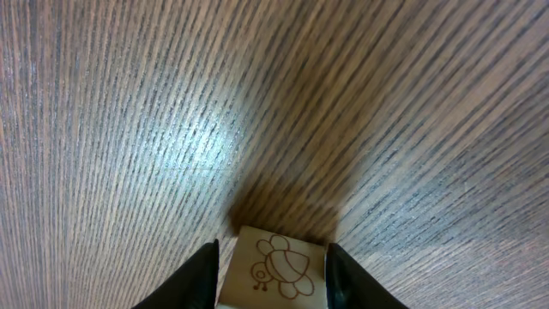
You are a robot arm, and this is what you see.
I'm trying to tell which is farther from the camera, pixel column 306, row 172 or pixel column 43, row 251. Pixel column 43, row 251
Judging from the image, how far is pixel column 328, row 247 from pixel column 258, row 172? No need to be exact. 4 centimeters
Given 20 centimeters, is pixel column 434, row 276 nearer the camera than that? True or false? True
